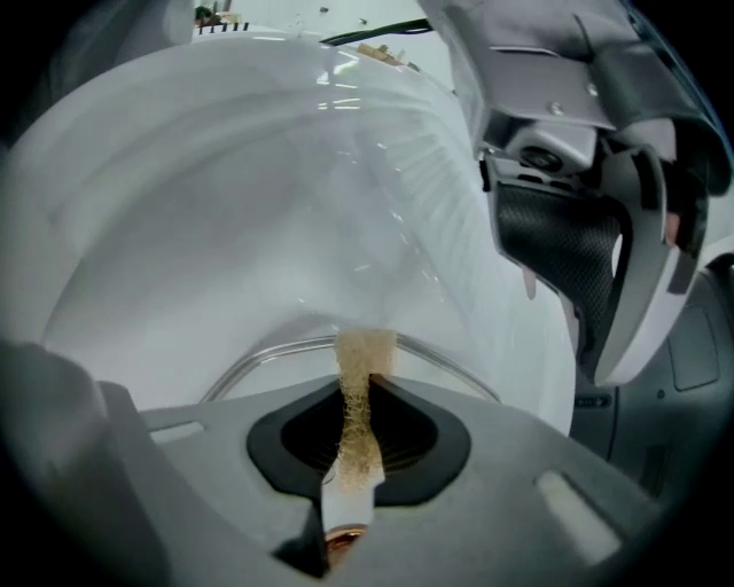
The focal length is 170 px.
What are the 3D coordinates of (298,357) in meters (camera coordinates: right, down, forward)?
(-0.062, 0.064, 0.154)

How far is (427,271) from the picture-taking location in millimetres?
148

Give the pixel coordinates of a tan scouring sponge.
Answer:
[365, 361]

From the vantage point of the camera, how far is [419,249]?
149 millimetres

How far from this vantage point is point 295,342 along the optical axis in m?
0.151

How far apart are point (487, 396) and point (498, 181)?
226 mm

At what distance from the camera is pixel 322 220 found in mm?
136

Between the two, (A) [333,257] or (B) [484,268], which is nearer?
(A) [333,257]

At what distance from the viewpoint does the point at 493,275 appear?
0.630ft

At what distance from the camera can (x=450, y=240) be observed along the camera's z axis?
0.160 meters

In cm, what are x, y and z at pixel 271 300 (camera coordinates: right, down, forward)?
(-7.9, 0.9, 13.8)

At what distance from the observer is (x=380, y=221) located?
0.143 metres

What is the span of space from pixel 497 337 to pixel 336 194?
0.804 feet

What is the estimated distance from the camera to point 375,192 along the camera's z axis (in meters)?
0.146

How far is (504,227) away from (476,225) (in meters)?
0.126

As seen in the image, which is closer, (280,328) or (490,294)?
(280,328)

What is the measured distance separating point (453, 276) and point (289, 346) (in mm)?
169
